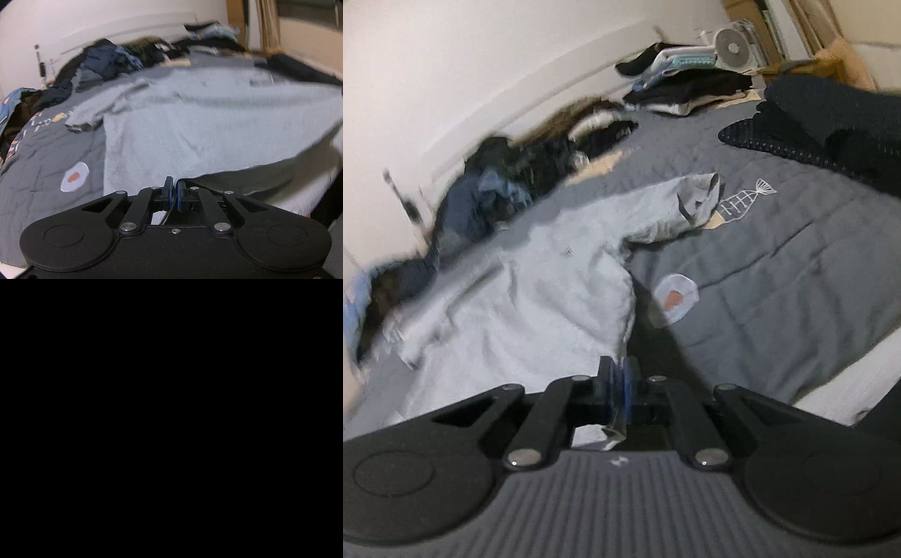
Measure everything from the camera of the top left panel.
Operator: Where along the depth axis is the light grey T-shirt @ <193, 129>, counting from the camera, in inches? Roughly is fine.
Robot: 12 inches.
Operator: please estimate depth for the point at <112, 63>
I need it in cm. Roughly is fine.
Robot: 74 centimetres.
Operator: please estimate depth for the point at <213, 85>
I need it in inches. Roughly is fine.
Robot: 19 inches.
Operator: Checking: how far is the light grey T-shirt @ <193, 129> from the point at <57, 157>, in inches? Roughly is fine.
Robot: 12 inches.
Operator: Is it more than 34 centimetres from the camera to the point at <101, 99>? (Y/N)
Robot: Y.
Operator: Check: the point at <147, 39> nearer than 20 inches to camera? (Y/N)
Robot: N.
